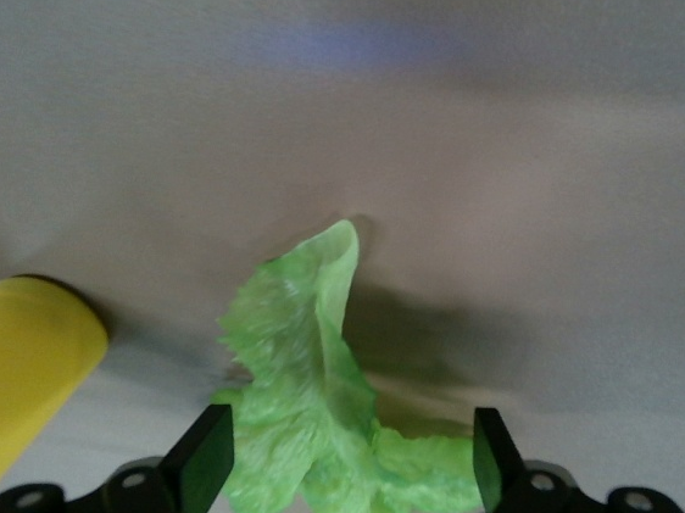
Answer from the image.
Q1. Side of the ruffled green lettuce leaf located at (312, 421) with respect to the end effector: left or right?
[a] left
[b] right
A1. a

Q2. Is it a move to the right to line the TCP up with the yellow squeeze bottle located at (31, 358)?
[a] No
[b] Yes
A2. a

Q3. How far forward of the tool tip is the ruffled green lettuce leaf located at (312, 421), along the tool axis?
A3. 1.1 centimetres

